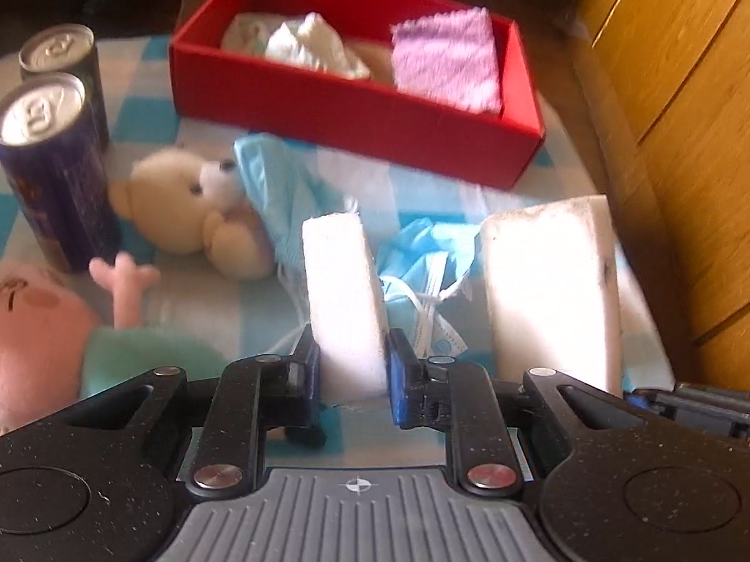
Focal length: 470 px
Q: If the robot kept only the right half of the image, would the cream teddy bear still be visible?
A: no
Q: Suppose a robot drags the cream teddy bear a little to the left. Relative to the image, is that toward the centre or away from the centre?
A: away from the centre
